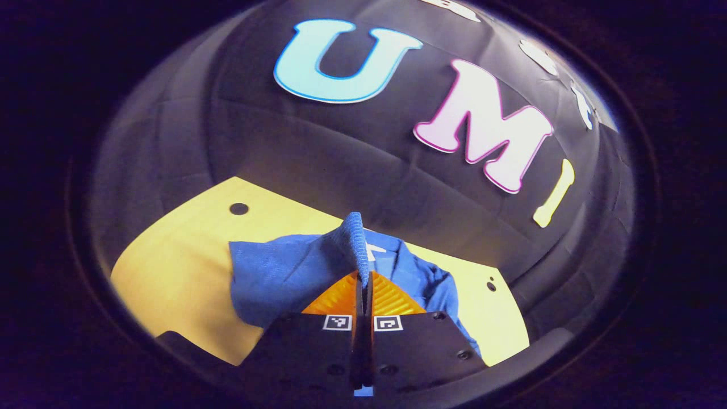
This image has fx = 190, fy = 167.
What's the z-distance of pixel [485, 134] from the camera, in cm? About 33.0 cm from the camera.
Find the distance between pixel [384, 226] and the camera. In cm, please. Somewhere near 55.5 cm.
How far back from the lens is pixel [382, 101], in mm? It's 338 mm away.
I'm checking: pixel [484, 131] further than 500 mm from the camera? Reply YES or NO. NO
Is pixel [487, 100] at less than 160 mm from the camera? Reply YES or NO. NO
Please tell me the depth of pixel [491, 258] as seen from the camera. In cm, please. Somewhere near 55.7 cm.
